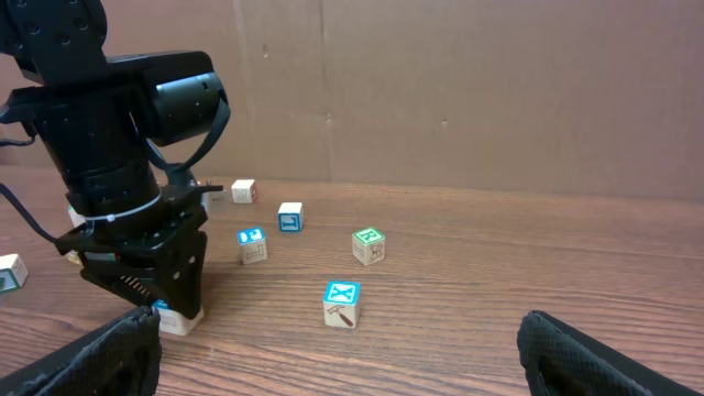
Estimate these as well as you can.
1. Estimate how far from the lens pixel <639, 299> is. (in centimetres)
35.8 cm
2. Length of the straight line joining pixel <426, 353> and pixel <433, 271>? (in centimetres)
11.8 cm
3. Distance of pixel <343, 303> from the lens? (in centimetres)
32.1 cm
4. Find the distance between pixel <639, 299> and pixel <578, 229>. (in centimetres)
13.8 cm
